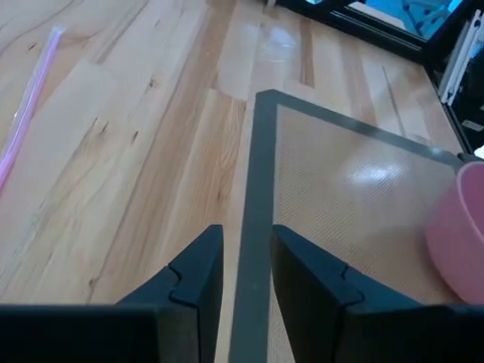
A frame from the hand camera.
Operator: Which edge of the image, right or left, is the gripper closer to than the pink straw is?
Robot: right
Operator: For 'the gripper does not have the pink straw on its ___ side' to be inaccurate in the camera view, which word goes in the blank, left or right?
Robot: left
